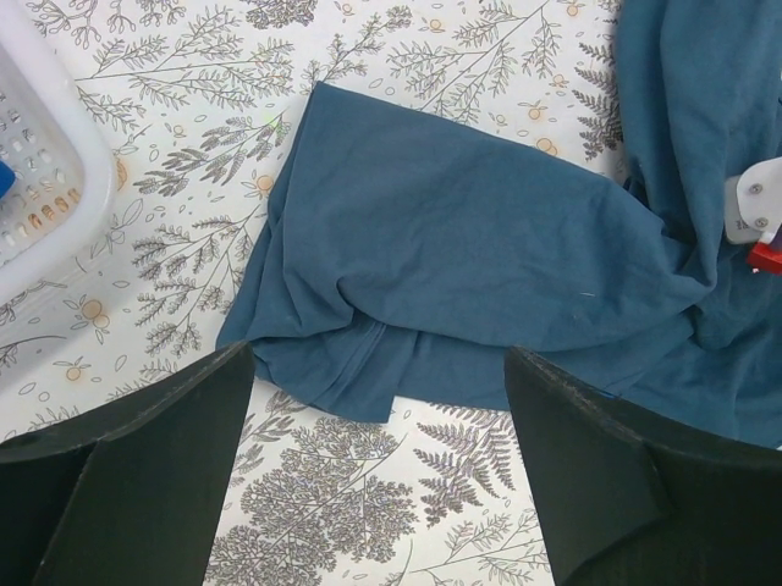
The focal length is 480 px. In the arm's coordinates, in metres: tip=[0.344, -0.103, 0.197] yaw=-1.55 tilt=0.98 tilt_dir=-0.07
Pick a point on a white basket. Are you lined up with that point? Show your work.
White basket: at (55, 208)
Going straight down, the gripper lands at: (349, 349)
Error right in the image ≈ -0.187 m
Error up in the image ≈ 0.088 m
Image right, in the arm's axes = (cos(yaw), sin(yaw)) = (cos(-1.55), sin(-1.55)) = (0.021, -1.000)
Image up, in the arm's axes = (-sin(yaw), cos(yaw)) = (1.000, 0.021)
Move = error right * image right + error up * image up = -0.187 * (0.021, -1.000) + 0.088 * (1.000, 0.021) = (0.084, 0.189) m
New position = tip + move = (0.344, -0.103) + (0.084, 0.189) = (0.428, 0.086) m
Length of the move = sqrt(0.084^2 + 0.189^2) = 0.207 m
Lined up (within 0.02 m)? 0.207 >= 0.02, so no
